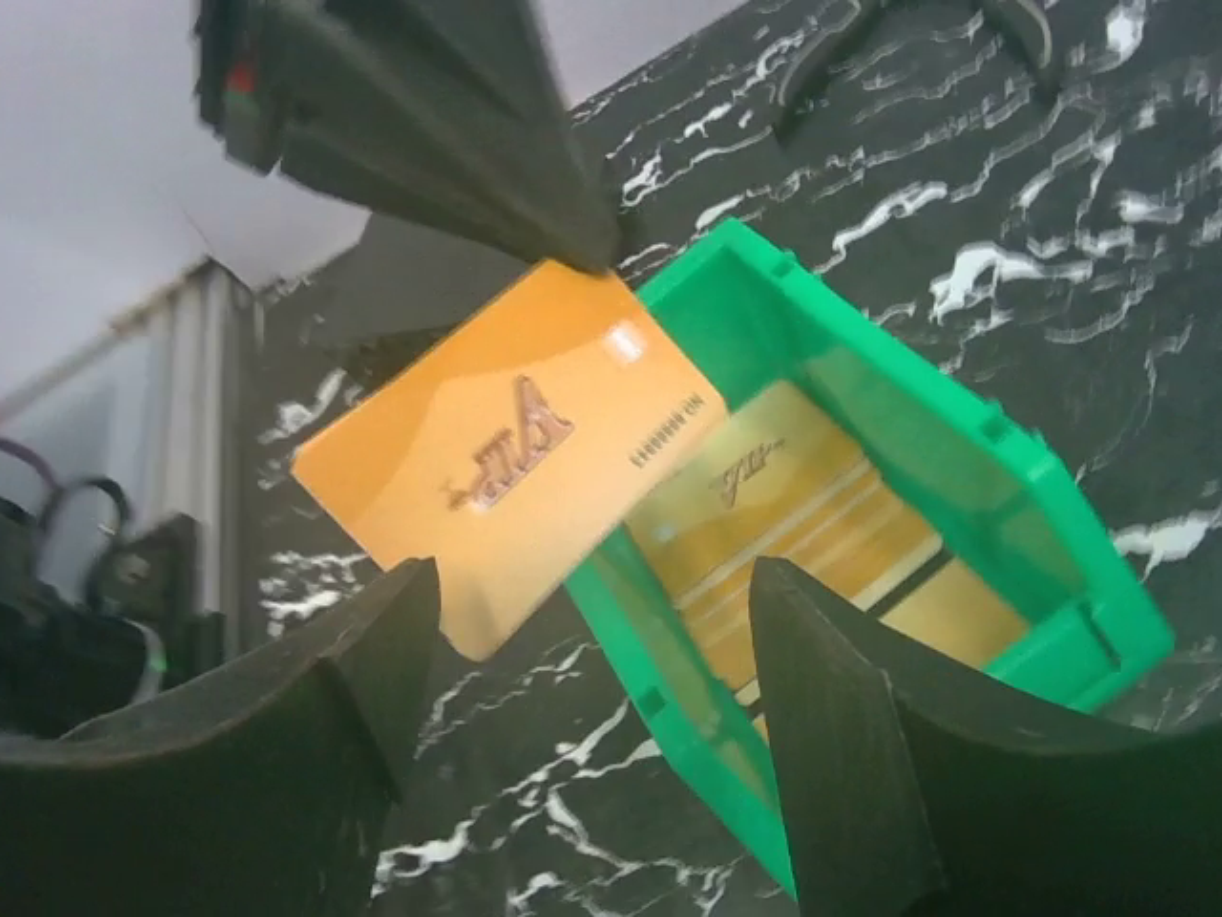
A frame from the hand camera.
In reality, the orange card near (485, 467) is 5.3 cm wide.
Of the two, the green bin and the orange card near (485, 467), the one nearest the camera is the orange card.
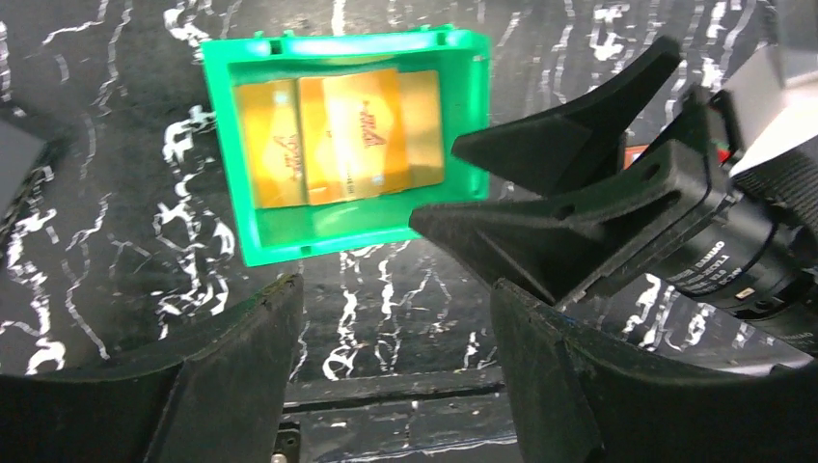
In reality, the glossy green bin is 11.8 cm wide.
